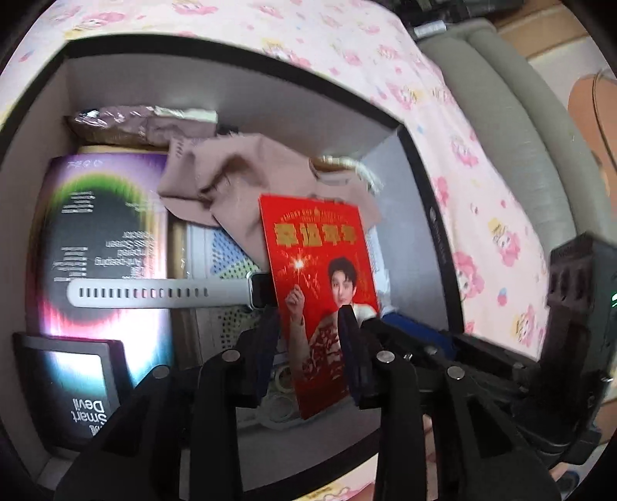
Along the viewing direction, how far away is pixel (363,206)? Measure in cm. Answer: ~21.3 cm
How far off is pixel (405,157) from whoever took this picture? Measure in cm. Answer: ~21.1 cm
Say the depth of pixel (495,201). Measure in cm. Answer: ~38.6 cm
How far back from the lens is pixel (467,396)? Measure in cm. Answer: ~5.1 cm
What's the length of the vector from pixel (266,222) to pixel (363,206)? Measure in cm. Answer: ~10.5 cm
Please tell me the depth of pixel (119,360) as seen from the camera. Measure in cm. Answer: ~9.1 cm
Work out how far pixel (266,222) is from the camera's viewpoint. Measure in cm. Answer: ~14.5 cm
